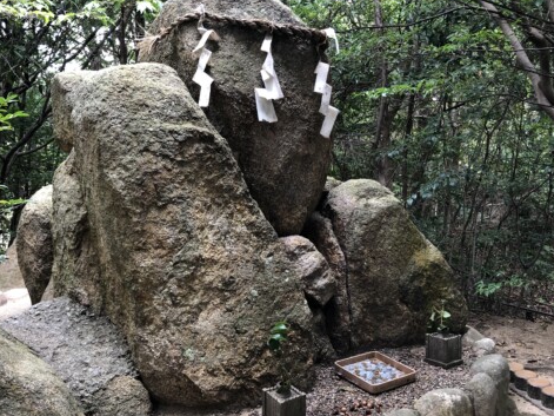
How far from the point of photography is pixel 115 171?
2830 mm

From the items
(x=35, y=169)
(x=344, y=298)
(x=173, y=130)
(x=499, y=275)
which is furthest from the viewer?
(x=35, y=169)

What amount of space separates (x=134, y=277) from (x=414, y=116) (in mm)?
6305

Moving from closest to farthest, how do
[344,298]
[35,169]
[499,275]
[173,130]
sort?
[173,130]
[344,298]
[499,275]
[35,169]

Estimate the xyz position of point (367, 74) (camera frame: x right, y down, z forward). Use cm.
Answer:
(146, -216, 748)

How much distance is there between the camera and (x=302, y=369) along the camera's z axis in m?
3.09

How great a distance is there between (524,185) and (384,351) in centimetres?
385

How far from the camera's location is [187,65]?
11.8ft

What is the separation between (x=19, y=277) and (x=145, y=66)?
527 cm

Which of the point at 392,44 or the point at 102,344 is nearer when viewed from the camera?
the point at 102,344

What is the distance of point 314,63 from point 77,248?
2.42 metres

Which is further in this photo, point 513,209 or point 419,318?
point 513,209

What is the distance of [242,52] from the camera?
11.8ft

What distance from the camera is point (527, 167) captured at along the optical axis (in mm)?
6617

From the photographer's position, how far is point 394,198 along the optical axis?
4244mm

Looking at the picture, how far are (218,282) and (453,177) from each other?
14.2 feet

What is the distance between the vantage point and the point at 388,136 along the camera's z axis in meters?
7.94

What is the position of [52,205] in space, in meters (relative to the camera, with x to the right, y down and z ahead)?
(-1.97, -0.02, 3.95)

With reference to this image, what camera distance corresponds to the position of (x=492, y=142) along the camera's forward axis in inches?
272

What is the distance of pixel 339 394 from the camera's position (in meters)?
3.14

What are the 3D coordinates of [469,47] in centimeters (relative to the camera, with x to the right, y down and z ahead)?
(232, -193, 559)

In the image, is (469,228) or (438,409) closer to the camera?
(438,409)

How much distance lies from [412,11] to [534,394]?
16.8ft
